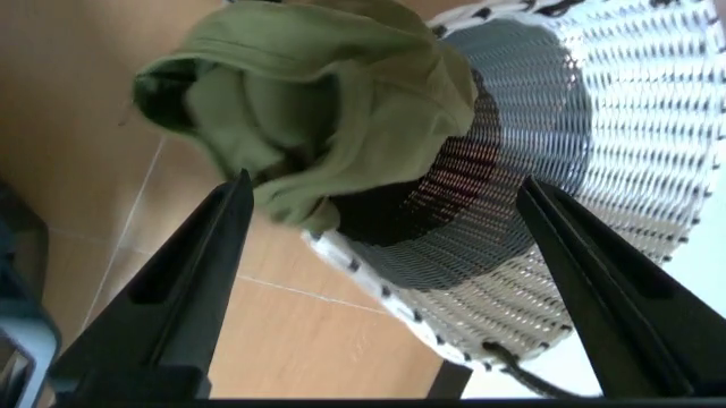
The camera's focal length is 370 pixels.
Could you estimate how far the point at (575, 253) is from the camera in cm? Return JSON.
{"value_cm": 13}
